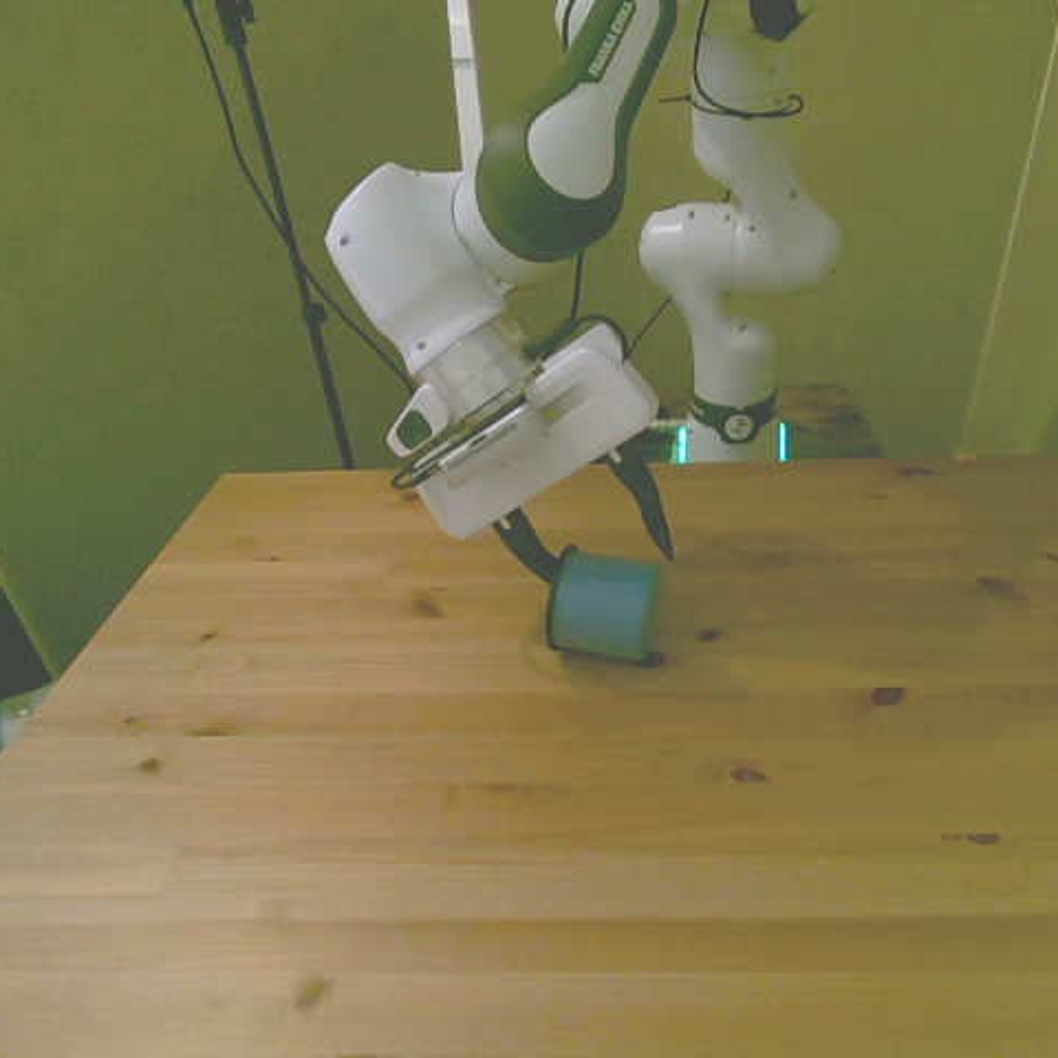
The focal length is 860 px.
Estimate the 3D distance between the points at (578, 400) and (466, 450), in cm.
10.0
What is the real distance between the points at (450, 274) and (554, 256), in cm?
7.5
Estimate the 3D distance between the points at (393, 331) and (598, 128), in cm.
19.7
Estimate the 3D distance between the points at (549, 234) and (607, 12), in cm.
17.5
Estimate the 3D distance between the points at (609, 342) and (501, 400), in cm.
8.9
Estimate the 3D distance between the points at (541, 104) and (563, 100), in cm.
1.7
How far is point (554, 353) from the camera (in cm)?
63.1
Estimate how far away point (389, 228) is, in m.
0.59
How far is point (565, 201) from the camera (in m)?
0.55
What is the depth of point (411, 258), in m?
0.59
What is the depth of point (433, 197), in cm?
62.4
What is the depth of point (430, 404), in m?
0.63
